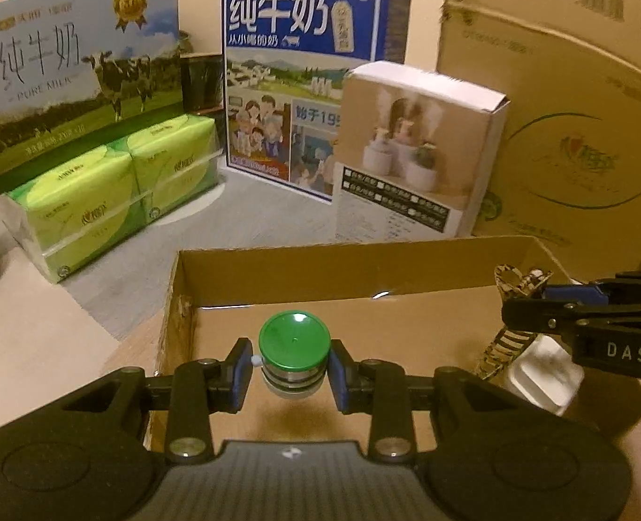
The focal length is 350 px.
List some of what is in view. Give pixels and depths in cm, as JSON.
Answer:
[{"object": "open cardboard box", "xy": [394, 255], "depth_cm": 28.3}, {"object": "green-capped bottle", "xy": [294, 346], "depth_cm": 13.6}]

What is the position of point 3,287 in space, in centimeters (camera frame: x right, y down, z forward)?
(-34.5, 3.0, 26.5)

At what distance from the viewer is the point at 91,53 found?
0.262 meters

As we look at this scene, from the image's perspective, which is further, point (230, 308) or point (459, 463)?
point (230, 308)

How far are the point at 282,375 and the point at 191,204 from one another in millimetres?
336

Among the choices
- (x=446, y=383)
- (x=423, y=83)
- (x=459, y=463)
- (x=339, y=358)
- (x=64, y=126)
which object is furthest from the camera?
(x=64, y=126)

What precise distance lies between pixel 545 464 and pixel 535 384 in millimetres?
214

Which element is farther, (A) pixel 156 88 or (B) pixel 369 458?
(A) pixel 156 88

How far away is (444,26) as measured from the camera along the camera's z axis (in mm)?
302

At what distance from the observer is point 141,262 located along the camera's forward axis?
323mm

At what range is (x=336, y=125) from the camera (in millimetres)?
382

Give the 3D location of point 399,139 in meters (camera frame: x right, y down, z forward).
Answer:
(0.067, -0.100, 0.274)

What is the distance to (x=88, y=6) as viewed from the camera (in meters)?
0.227

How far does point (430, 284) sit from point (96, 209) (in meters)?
0.332

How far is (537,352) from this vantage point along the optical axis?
0.236m

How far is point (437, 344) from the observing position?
27.7 centimetres

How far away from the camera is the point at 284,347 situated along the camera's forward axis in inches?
5.31

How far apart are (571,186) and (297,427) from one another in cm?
37.3
